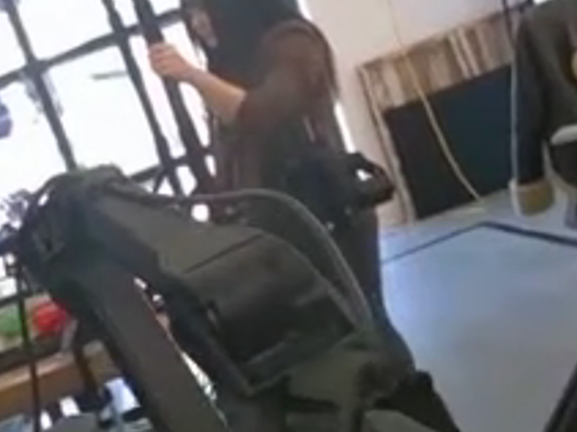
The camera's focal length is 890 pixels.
<question>Please report the distance between the lens and the point at (165, 343). Answer in feet.</question>
<answer>2.1</answer>
<question>The point at (553, 280) is how far from the camera, in feet?</question>
<answer>12.0</answer>
<question>Which of these two is further from the camera: the point at (157, 345), the point at (490, 86)?</question>
<answer>point at (490, 86)</answer>
<question>Give me the range from the camera to the point at (425, 192). Answer in feet.</question>
<answer>15.7</answer>
<question>Depth estimate for the point at (501, 403), please. Answer in feet.</question>
<answer>9.2</answer>
